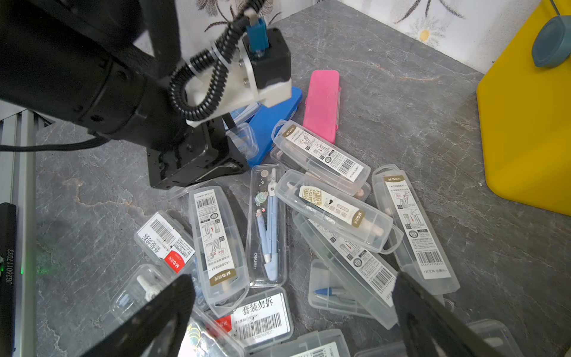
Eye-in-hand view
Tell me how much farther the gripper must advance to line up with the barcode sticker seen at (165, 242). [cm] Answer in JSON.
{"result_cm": 11.2}

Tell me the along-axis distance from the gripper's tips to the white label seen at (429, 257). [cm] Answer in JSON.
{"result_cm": 7.5}

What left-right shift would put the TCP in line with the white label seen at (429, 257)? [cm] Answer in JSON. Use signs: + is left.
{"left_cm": -13.1}

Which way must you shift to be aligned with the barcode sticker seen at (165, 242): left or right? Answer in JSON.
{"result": "left"}

